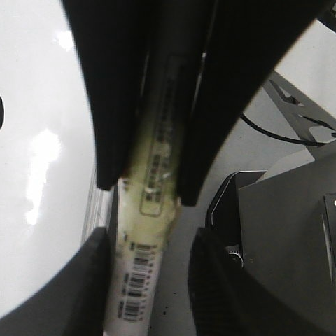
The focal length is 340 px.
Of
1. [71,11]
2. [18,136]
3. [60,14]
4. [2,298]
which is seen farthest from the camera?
[60,14]

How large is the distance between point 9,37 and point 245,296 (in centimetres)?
25.6

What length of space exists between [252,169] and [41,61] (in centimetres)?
103.5

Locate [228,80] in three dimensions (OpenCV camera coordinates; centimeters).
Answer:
(1.3, -1.8, 7.3)

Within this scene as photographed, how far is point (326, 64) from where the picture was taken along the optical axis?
0.427 m

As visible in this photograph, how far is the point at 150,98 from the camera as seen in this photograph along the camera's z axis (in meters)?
0.080

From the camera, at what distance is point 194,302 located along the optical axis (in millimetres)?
109

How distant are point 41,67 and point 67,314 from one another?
9.37 inches

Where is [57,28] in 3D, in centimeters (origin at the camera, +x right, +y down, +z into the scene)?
(-9.2, -11.6, 28.1)

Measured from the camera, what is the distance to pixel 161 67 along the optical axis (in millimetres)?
74

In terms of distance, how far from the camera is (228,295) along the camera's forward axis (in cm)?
7.7

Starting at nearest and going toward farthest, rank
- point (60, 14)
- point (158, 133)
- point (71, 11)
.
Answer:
point (71, 11)
point (158, 133)
point (60, 14)

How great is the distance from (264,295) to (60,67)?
0.249m

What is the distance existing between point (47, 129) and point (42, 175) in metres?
0.035

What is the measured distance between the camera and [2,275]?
0.719 ft

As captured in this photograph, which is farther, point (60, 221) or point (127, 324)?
point (60, 221)

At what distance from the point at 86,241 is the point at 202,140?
0.045 meters

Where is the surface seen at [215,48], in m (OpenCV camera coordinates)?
(0.010, -0.024, 0.070)

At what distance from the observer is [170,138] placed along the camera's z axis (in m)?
0.082

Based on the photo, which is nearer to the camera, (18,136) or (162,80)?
(162,80)

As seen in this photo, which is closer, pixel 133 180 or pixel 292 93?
pixel 133 180

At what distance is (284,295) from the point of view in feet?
2.155

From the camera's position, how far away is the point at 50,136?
256mm
